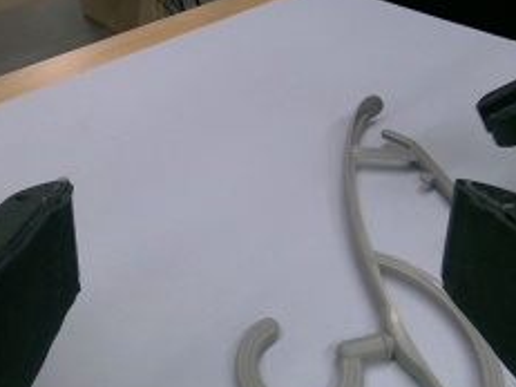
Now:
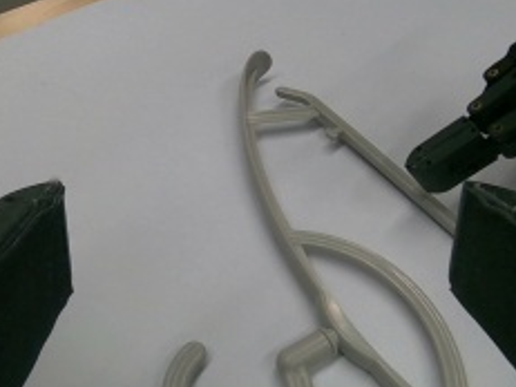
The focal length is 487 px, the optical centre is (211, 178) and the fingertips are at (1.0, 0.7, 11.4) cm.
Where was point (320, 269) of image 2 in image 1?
[390, 286]
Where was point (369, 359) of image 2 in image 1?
[418, 366]
